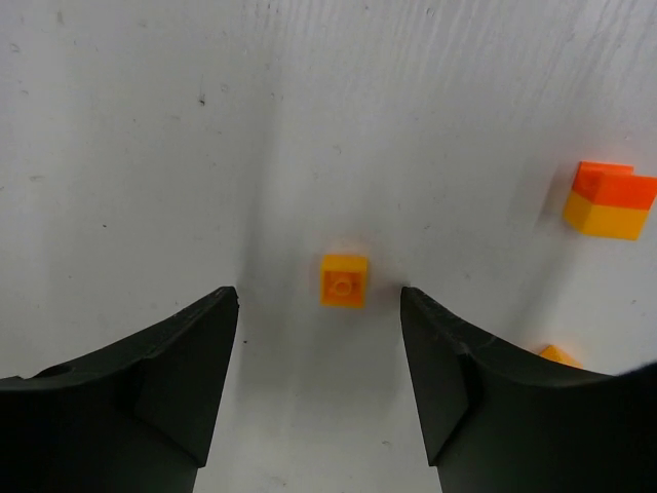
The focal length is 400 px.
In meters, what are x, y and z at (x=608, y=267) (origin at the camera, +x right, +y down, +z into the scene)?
(0.095, 0.005, 0.137)

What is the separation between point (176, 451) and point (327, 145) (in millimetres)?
96

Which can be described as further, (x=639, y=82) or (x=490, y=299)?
(x=490, y=299)

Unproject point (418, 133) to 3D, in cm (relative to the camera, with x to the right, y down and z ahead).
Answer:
(2.7, -3.7, 12.6)

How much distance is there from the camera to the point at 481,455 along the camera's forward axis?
7.1 centimetres

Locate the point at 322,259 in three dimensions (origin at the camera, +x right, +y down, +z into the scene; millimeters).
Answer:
(-3, 3, 148)

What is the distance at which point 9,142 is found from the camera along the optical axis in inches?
5.61

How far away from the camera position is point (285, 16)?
116 mm

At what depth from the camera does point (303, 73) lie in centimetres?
12.2

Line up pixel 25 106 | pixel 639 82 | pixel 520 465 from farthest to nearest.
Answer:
pixel 25 106 > pixel 639 82 > pixel 520 465

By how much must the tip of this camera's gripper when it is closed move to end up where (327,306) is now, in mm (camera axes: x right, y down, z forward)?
(5, 5, 7)

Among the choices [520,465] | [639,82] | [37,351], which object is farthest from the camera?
[37,351]

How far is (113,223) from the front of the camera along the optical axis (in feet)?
0.50

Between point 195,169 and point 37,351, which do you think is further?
point 37,351

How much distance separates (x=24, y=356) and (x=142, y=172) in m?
0.12

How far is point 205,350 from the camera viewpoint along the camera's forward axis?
116 millimetres

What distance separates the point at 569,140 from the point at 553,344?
77 mm

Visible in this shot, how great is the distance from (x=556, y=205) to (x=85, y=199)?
167 millimetres

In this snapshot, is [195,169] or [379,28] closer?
[379,28]

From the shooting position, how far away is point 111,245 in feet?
0.51

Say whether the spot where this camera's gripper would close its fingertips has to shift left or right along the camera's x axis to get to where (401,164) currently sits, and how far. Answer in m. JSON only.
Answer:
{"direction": "right", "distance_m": 0.029}

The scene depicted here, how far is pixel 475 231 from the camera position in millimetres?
137

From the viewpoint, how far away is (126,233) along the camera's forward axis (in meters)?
0.15

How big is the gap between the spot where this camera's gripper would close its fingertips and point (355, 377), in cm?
4.5

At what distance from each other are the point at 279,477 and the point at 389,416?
73 mm

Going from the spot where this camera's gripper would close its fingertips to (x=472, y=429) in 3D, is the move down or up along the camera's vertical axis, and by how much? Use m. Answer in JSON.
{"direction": "down", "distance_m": 0.017}
